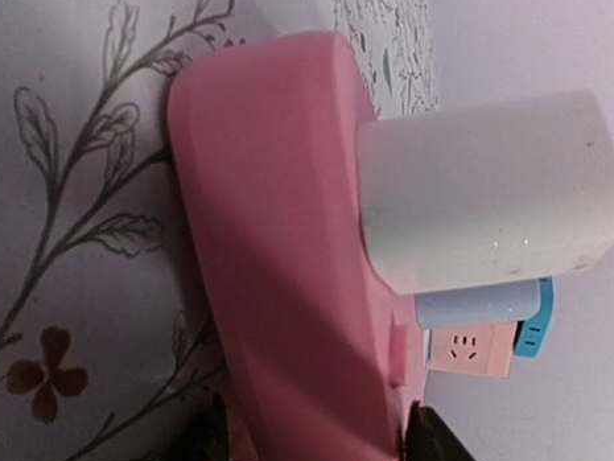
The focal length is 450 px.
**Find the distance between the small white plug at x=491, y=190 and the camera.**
6.2 cm

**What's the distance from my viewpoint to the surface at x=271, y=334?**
7.7 cm

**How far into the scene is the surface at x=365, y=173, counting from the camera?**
6.9 cm

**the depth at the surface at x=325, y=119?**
6.4 cm

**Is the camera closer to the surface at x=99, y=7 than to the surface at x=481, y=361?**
Yes

